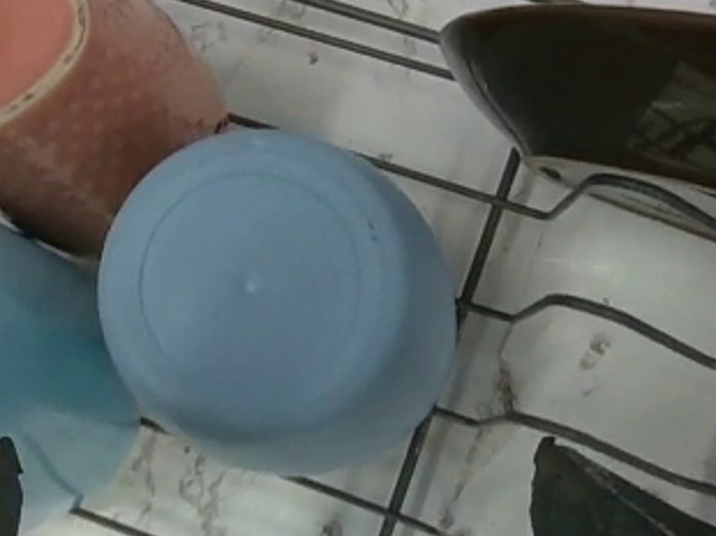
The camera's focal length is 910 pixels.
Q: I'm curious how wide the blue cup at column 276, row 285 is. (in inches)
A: 2.4 in or so.
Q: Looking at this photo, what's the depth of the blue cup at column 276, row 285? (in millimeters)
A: Looks like 147 mm.
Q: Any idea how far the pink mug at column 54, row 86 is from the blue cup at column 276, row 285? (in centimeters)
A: Roughly 6.4 cm.
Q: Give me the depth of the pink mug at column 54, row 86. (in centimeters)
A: I'd say 17.2 cm.
